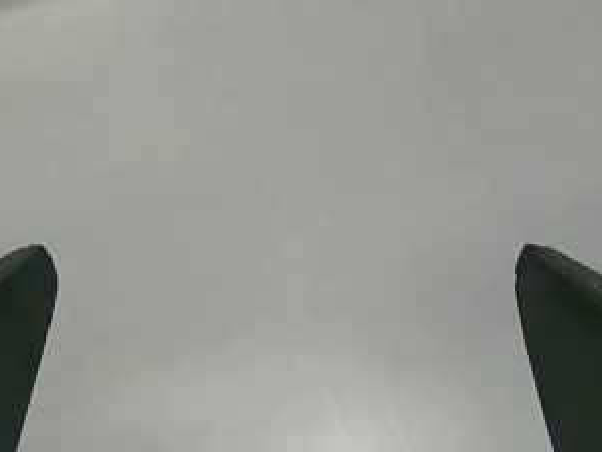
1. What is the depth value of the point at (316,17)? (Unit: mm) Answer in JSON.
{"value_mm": 461}
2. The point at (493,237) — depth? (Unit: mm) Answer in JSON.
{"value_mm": 434}
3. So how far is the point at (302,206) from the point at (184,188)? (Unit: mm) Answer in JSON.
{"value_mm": 62}
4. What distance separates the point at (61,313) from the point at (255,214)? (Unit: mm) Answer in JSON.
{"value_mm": 109}
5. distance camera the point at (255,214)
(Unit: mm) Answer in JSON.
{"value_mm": 416}
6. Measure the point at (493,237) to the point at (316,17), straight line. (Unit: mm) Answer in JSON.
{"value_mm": 163}
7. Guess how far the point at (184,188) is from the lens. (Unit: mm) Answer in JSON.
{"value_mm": 415}
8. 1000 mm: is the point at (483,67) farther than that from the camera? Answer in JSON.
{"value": false}
